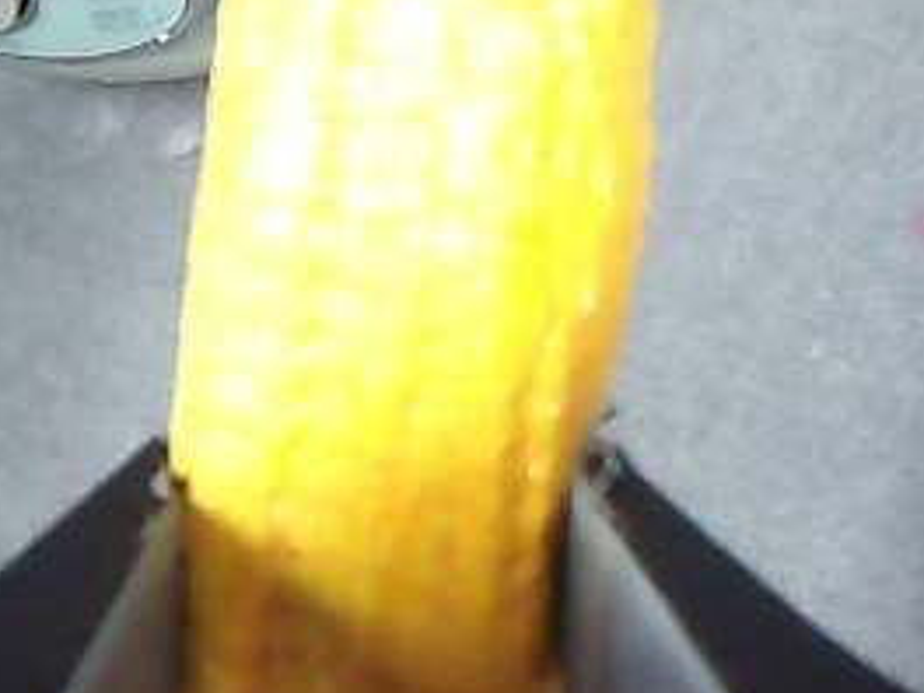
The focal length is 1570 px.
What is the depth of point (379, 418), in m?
0.113
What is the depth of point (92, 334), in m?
0.428
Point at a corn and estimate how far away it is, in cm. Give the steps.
Pixel: (428, 99)
Endpoints: (186, 297), (613, 354)
Size in the image = sqrt((613 - 186)**2 + (354 - 297)**2) = 431 px
Actual size ~ 3.2 cm
Distance from the camera = focal length * actual size / size in the image = 1570 * 3.2 / 431 = 11.7 cm
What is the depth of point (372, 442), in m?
0.113
